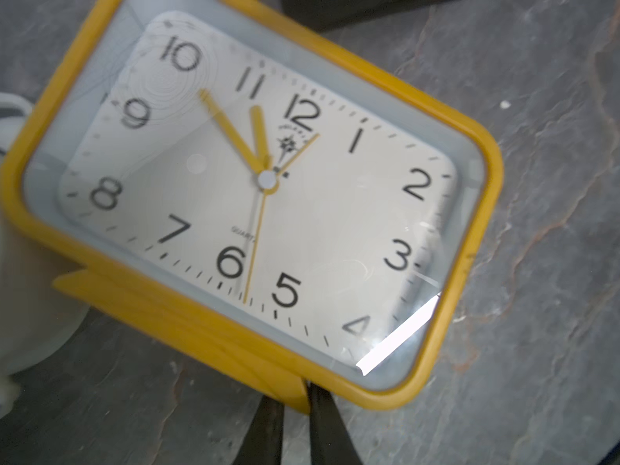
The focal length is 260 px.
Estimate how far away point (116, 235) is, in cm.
8.7
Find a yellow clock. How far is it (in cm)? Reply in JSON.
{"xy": [265, 196], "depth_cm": 9.5}
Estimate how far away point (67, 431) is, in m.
0.111
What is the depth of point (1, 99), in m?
0.118
